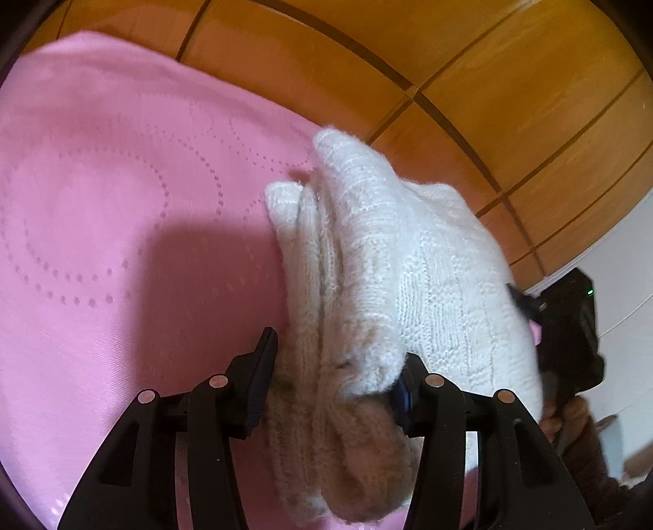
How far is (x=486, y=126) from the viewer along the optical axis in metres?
0.338

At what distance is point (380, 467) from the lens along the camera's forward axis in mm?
70

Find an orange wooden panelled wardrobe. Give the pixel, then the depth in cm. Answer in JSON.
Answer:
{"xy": [449, 73], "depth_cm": 27.3}

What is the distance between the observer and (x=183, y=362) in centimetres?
10.0

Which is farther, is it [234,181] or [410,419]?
[234,181]

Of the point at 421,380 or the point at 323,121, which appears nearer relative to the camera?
the point at 421,380

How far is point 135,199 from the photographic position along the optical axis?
0.400 ft

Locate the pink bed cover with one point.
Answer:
[123, 212]

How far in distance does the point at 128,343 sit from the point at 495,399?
0.150 metres

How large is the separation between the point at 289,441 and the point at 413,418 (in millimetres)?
61

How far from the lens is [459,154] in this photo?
40.1 centimetres

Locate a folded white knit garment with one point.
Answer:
(408, 277)

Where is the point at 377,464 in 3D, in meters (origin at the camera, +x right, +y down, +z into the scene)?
(0.021, 0.073, 0.071)

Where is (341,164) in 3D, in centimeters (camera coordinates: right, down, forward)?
(1.2, -6.0, 13.5)

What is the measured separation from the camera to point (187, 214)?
0.142 meters

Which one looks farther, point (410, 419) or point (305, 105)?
point (305, 105)

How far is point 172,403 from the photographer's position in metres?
0.068

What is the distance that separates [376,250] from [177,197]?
13.1cm

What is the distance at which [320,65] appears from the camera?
0.951ft

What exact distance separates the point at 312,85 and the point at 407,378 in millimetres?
411
